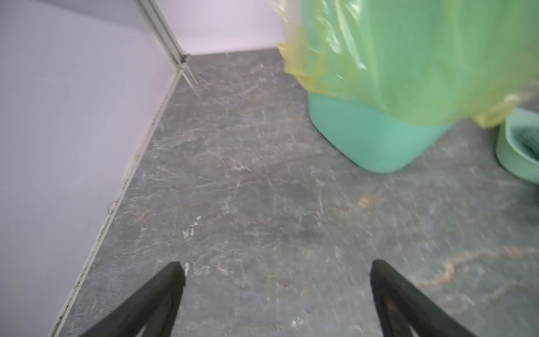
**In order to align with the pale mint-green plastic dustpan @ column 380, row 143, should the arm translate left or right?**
right

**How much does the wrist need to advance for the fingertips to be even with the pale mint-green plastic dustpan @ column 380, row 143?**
143 mm

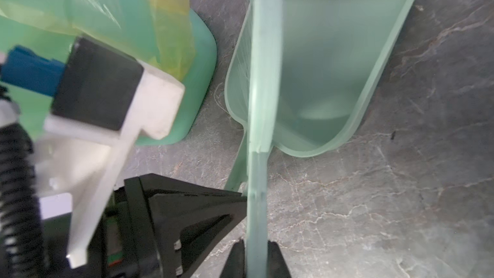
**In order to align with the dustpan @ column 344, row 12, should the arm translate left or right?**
right

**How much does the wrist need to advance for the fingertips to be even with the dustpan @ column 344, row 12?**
123 mm

